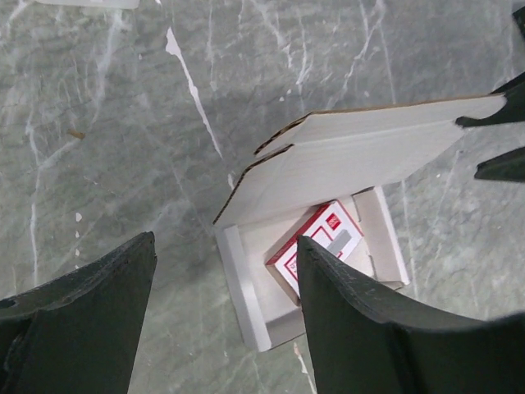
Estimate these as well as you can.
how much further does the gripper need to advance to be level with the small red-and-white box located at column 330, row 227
Approx. 6.6 cm.

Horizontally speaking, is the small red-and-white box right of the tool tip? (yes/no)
Yes.

